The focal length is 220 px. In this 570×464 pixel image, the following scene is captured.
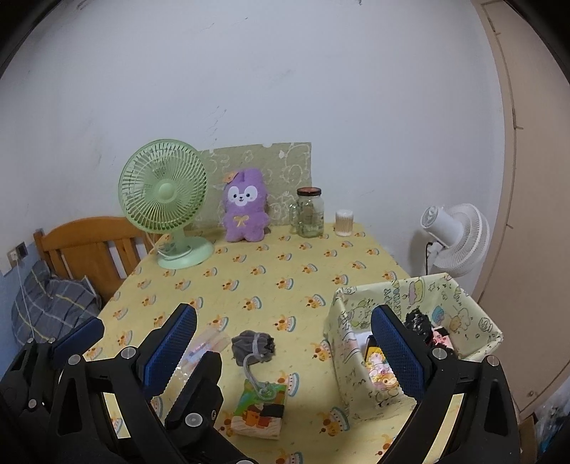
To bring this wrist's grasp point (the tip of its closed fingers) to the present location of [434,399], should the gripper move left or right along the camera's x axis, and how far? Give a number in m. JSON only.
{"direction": "right", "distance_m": 0.045}

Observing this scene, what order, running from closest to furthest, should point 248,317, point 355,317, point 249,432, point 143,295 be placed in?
point 249,432 → point 355,317 → point 248,317 → point 143,295

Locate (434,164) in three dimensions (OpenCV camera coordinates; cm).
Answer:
(59.9, -31.9, 67.8)

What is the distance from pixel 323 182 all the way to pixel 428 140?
47.2cm

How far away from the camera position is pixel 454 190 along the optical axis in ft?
2.379

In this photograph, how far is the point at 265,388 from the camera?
0.700ft

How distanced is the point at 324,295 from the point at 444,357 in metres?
0.357

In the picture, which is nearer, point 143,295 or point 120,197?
point 120,197

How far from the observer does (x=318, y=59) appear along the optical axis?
0.514 metres

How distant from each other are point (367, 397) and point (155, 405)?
0.263 meters

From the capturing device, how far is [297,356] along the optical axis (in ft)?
0.942

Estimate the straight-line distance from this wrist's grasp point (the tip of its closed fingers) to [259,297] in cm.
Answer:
29.8

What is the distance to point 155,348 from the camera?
0.070 metres

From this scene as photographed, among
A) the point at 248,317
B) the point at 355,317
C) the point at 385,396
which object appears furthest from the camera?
the point at 248,317

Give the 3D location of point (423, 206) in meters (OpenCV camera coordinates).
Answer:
(0.569, -0.157, 0.752)

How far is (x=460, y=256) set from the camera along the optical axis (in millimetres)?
566

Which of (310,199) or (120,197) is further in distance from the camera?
(310,199)

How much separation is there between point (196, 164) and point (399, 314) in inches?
19.31

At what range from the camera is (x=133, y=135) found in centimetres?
56.6

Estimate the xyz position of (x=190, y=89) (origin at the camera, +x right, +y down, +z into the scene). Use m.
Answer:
(-0.297, -0.499, 0.529)

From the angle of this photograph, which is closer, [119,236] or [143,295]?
[143,295]

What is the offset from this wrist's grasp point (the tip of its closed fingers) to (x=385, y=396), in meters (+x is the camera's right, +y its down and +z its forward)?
(0.081, 0.085, 0.003)

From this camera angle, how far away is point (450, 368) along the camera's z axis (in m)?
0.052

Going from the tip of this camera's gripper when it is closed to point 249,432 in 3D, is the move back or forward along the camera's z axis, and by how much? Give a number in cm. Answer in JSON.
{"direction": "forward", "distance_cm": 3.7}

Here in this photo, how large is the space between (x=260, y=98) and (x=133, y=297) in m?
0.657

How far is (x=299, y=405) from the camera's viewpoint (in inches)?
8.50

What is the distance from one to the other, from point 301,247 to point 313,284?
0.562 ft
